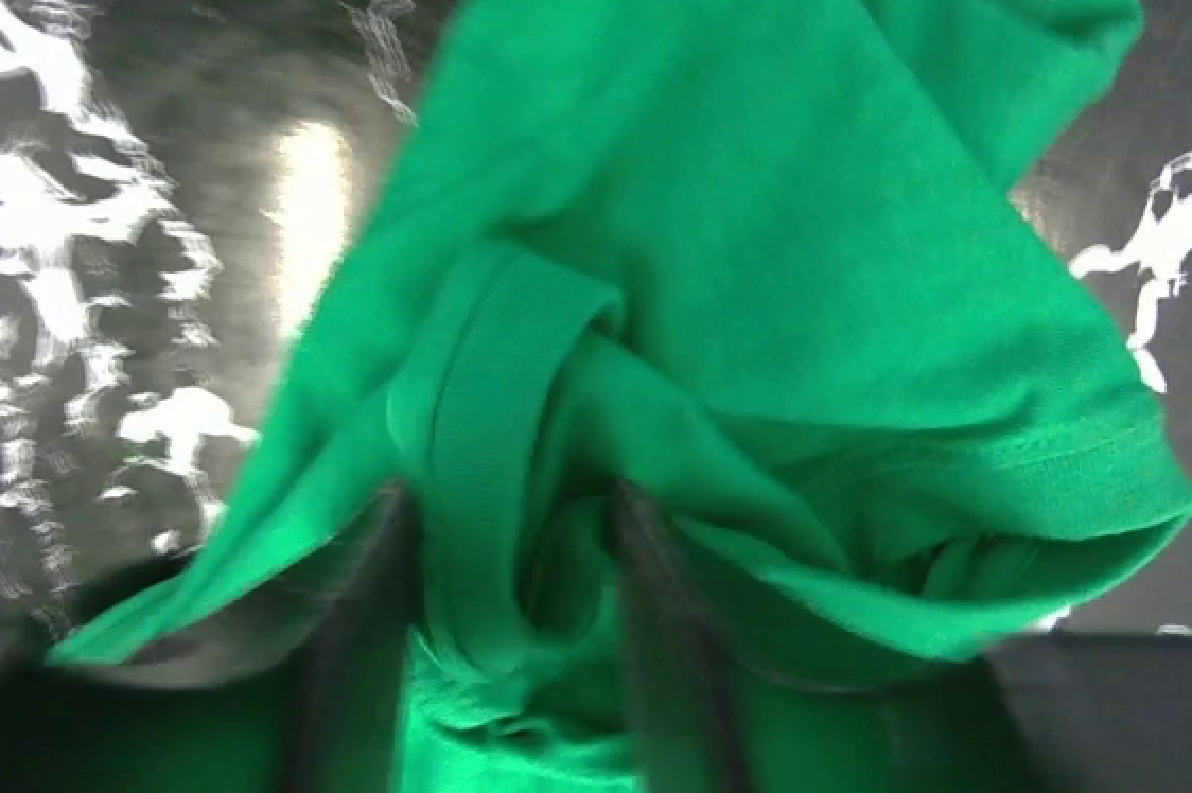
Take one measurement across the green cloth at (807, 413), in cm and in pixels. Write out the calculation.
True size ≈ 14.3 cm
Endpoints: (401, 157), (1094, 595)
Size in pixels = √((1094 − 401)² + (595 − 157)²) = 820 px
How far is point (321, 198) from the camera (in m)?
0.159
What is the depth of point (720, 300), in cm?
13.2
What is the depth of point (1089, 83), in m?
0.122
